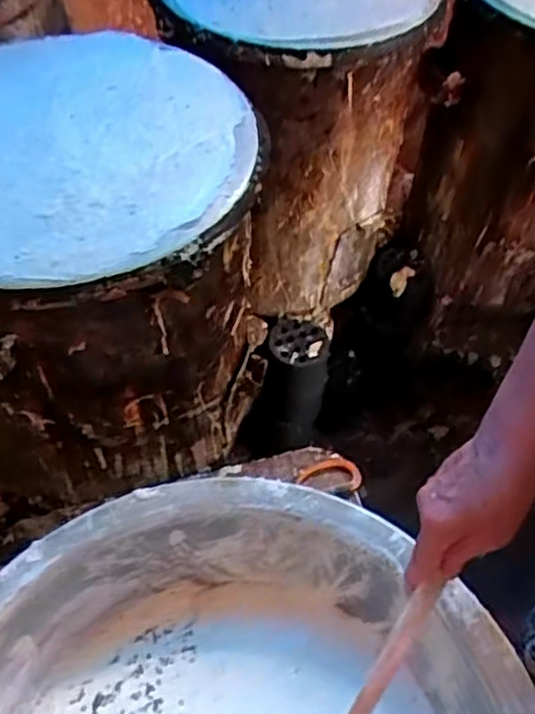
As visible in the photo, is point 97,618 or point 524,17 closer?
point 97,618

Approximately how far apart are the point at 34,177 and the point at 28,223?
0.172 ft

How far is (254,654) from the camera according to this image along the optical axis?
67.4 cm

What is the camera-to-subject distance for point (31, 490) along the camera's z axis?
908 millimetres

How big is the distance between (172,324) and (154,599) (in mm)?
285

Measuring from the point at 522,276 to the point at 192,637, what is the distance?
0.803 m

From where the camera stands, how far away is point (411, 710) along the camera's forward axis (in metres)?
0.631

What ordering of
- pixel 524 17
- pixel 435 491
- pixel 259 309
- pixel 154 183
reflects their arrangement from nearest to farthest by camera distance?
pixel 435 491 < pixel 154 183 < pixel 524 17 < pixel 259 309

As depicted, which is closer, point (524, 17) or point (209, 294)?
point (209, 294)

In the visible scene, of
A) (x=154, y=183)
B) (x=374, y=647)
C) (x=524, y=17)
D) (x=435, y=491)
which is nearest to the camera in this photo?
(x=435, y=491)

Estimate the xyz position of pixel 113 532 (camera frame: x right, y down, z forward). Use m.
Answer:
(-0.140, 0.159, 0.622)

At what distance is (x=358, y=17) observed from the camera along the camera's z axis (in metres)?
0.834

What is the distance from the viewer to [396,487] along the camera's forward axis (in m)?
1.335

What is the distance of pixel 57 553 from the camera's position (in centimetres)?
60.8

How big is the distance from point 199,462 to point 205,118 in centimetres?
44.7

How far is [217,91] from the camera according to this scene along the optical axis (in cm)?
70.7

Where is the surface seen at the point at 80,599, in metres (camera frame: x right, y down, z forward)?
(-0.177, 0.228, 0.649)

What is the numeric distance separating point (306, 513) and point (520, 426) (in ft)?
0.771

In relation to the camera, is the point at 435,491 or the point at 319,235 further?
the point at 319,235

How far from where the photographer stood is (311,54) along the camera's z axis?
785 millimetres

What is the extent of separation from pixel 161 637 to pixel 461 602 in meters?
0.296

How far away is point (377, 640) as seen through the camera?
0.673 meters

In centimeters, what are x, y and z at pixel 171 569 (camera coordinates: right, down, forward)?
(-9.6, 21.3, 69.1)
